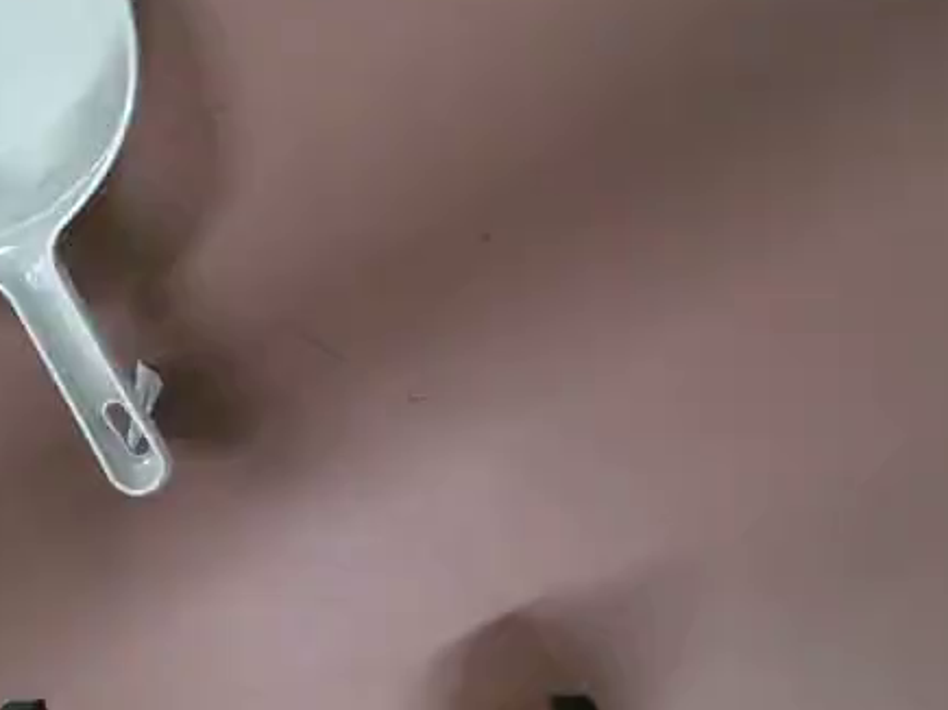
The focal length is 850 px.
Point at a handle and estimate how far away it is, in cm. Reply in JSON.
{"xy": [112, 404], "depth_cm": 42.3}
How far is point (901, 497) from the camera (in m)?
0.531
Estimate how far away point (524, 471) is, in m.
0.516
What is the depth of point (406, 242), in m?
0.469
